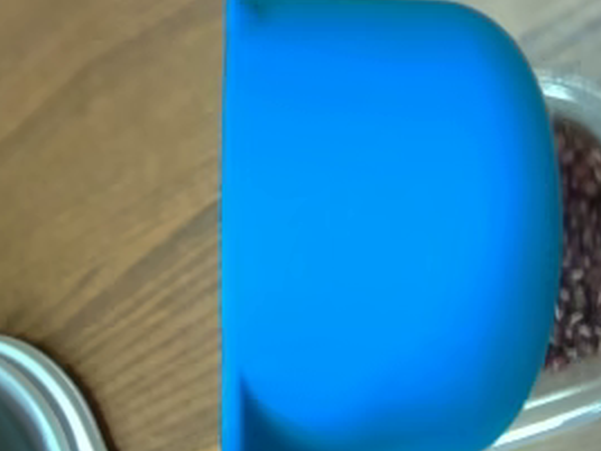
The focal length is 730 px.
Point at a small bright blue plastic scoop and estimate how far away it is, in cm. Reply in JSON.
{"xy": [389, 162], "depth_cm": 9.2}
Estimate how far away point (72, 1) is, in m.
0.39
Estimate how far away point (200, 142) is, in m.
0.37
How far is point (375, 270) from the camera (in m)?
0.09
